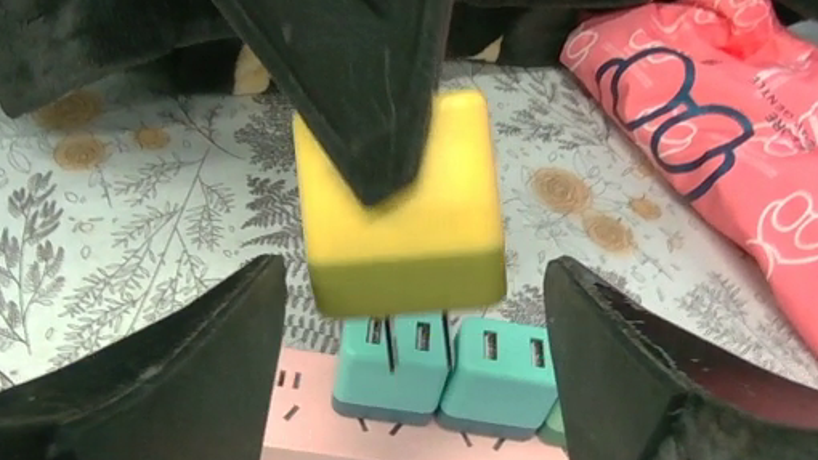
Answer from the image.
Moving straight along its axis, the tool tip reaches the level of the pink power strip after 1.0cm.
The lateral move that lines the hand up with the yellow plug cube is 0.1cm left.
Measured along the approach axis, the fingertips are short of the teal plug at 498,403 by 2.2cm.
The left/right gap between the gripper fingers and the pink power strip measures 0.3cm right.
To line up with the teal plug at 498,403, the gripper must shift right.
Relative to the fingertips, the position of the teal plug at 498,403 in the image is lower.
